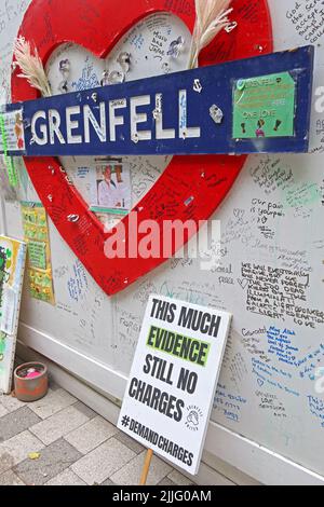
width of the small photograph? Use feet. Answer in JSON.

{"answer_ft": 0.6}

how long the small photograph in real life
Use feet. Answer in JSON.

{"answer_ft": 0.9}

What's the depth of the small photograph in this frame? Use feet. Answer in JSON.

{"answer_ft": 10.2}

